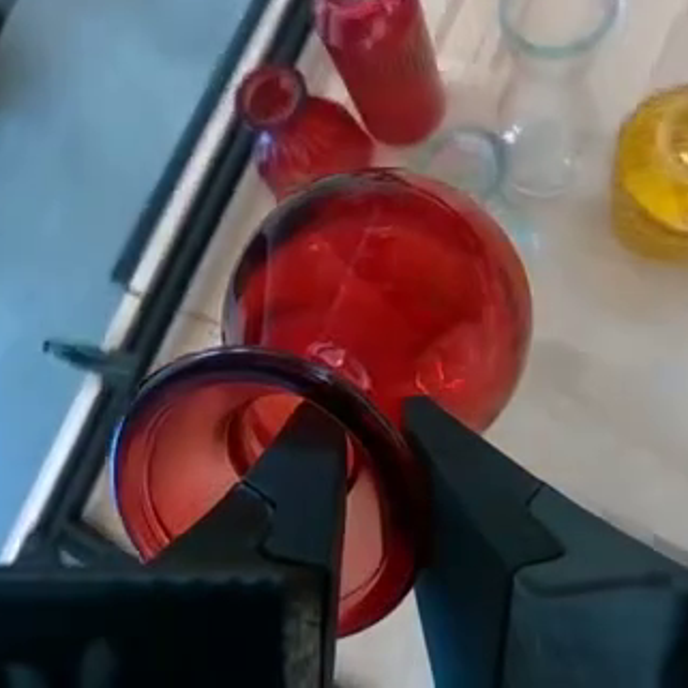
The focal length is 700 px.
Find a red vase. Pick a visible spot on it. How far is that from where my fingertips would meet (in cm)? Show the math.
Where the fingertips would meet: pixel (379, 430), depth ≈ 11.0 cm
Red vase: pixel (369, 13), depth ≈ 31.6 cm
Ahead = object depth - fingertip depth = 31.6 - 11.0 = 20.6 cm
Right of the fingertips ≈ 1.5 cm
Down from the fingertips ≈ -15.4 cm
Total distance = sqrt(ahead^2 + right^2 + down^2) = sqrt(20.6^2 + 1.5^2 + (-15.4)^2) = 25.8 cm
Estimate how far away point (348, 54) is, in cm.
33.7
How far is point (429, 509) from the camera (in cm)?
8.6
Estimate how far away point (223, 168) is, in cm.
49.6
